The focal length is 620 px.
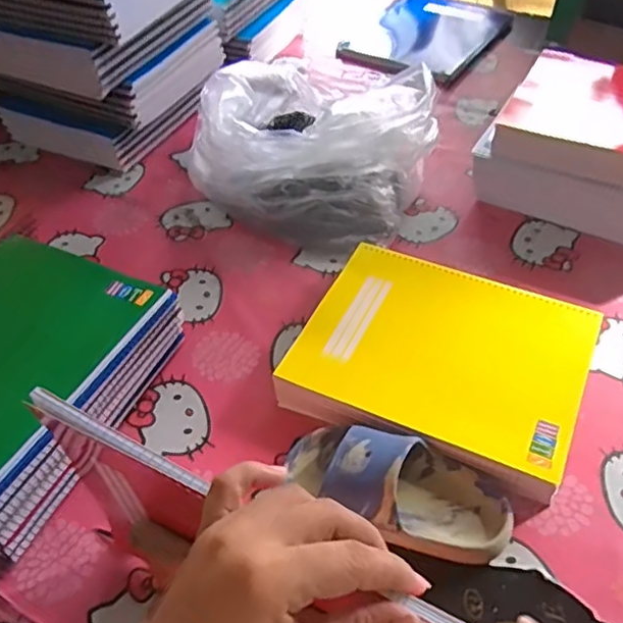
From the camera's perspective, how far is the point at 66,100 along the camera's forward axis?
872 millimetres

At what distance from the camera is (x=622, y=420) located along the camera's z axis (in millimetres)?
562

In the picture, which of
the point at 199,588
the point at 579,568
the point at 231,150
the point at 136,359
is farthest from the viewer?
the point at 231,150

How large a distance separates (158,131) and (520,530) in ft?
2.21

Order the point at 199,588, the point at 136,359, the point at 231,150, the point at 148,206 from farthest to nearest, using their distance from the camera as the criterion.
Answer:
1. the point at 148,206
2. the point at 231,150
3. the point at 136,359
4. the point at 199,588

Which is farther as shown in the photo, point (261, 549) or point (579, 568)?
point (579, 568)

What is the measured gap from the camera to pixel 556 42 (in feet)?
3.40

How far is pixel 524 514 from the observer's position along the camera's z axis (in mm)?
510

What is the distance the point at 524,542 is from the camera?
19.21 inches

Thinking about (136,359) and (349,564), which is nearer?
(349,564)

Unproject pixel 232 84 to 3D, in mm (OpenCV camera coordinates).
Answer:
(-92, -266, 731)

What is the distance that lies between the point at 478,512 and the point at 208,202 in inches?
19.55

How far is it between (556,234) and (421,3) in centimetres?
66.7

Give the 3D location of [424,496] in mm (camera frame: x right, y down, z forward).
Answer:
(91, 149, 504)

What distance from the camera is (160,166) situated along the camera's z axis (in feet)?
2.81

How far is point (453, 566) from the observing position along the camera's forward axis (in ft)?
1.56

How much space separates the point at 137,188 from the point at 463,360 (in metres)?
0.50

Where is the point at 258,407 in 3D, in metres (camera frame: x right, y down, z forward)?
(-0.049, 0.089, 0.579)

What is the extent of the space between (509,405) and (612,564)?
140 millimetres

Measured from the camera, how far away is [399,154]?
727 mm

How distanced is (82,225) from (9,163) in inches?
8.39

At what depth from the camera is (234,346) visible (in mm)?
632
